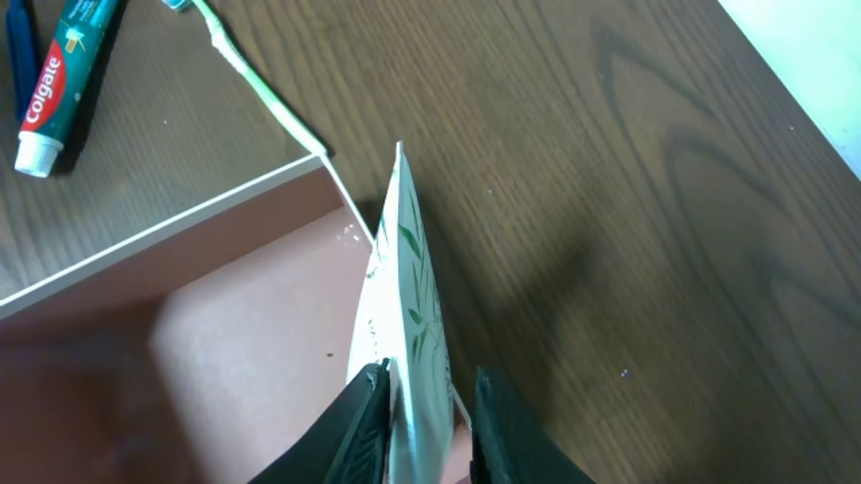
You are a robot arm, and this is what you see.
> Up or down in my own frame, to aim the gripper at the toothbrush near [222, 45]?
up
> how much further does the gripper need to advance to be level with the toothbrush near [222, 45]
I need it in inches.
10.3
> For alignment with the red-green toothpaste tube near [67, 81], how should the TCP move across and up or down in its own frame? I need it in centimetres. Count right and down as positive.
[-23.5, -4.8]
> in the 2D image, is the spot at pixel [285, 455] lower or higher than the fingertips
Lower
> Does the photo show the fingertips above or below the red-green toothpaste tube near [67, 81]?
Below
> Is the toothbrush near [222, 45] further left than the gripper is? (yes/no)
Yes
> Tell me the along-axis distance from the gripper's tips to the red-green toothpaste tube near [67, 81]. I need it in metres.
0.225
